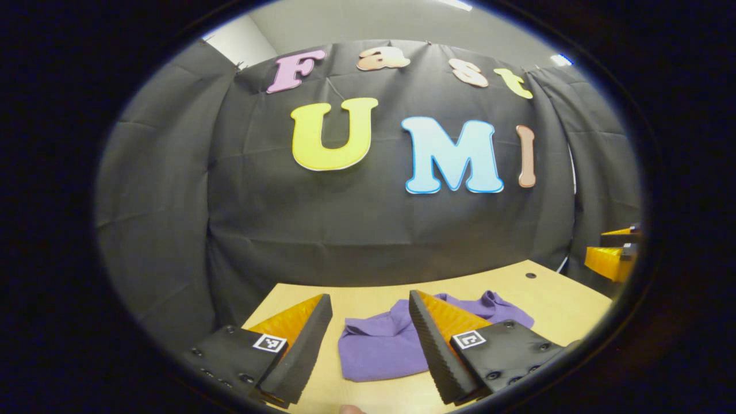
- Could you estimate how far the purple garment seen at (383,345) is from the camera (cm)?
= 32.0
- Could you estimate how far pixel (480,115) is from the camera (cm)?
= 61.0
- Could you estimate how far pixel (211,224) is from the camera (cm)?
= 72.2
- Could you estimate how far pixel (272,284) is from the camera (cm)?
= 72.8
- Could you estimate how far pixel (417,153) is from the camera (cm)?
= 63.8
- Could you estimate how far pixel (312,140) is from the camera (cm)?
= 69.3
